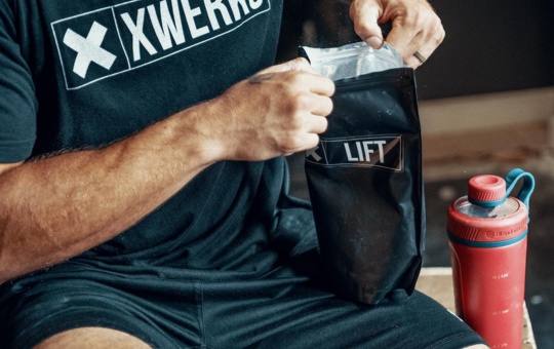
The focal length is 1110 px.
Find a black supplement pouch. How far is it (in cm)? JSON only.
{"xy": [370, 186], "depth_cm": 112.7}
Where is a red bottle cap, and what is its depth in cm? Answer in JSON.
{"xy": [486, 188], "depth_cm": 119.9}
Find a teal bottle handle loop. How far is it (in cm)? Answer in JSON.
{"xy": [524, 187], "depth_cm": 126.5}
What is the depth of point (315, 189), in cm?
115.2
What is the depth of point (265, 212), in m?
1.248
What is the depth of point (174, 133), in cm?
107.0
